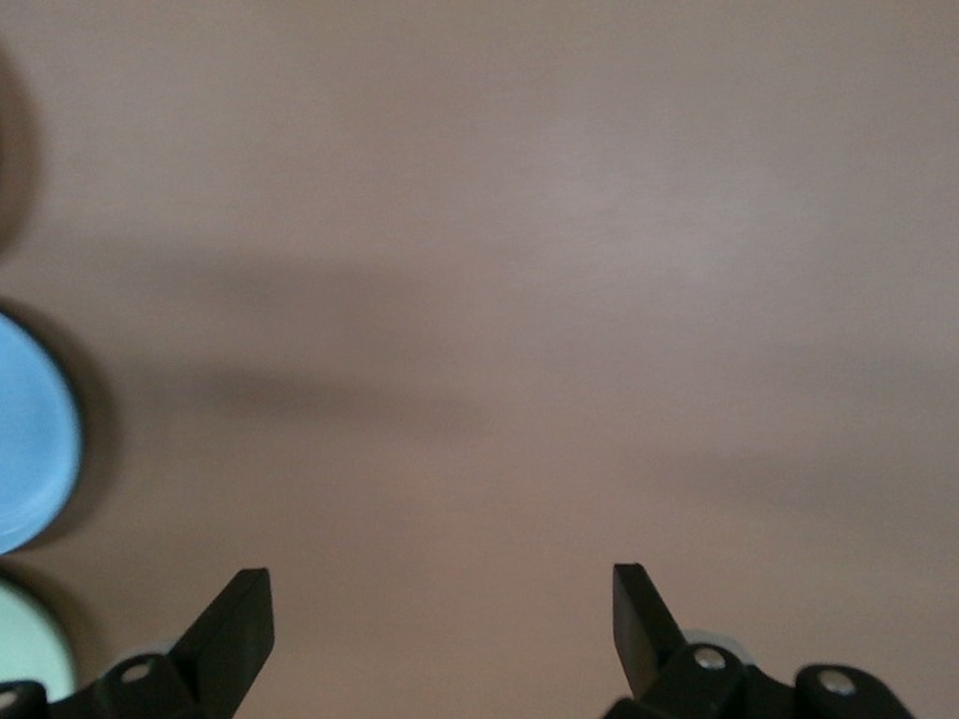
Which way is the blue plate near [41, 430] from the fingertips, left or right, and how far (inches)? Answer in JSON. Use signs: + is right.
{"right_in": -12.0}

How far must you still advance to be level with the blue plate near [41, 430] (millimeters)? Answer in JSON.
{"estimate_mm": 251}

